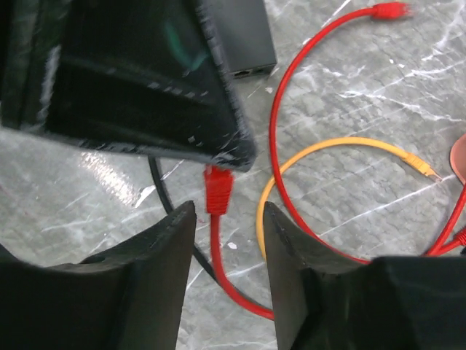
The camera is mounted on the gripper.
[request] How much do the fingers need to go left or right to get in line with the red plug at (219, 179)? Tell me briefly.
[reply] Looks like 3 millimeters left.
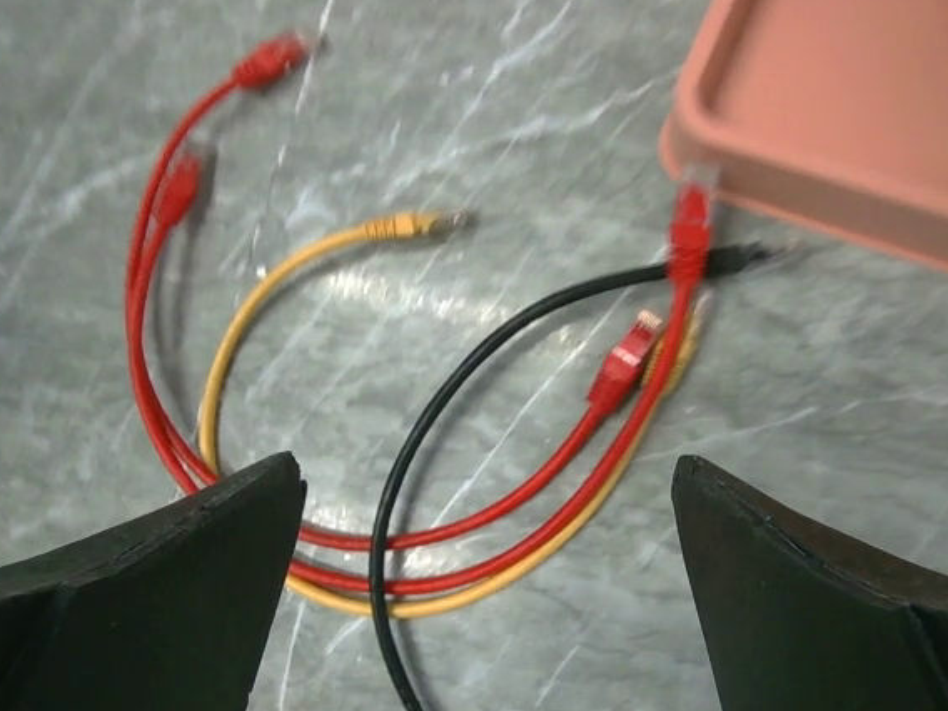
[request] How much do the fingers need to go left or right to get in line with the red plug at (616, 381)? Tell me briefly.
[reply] Looks like 45 millimeters right.
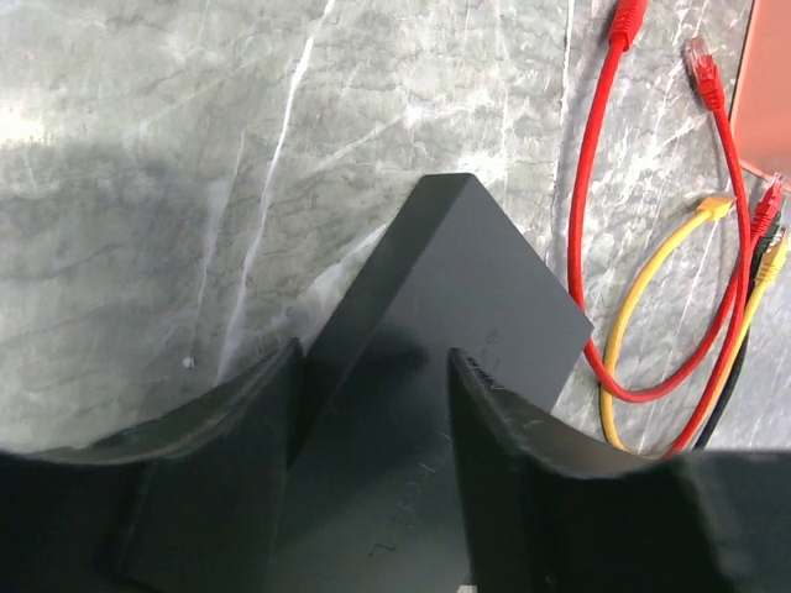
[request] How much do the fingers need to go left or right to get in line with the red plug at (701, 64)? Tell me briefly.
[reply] Looks like 173 millimeters right.
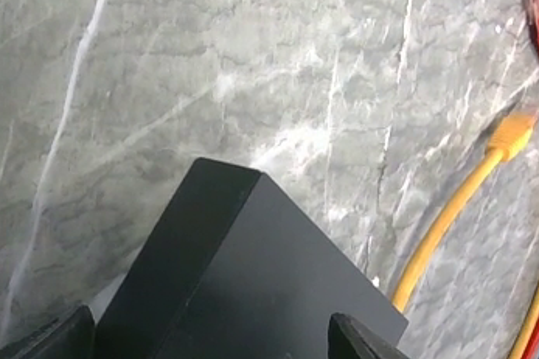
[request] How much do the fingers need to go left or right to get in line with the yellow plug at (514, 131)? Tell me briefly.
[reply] Looks like 129 millimeters right.
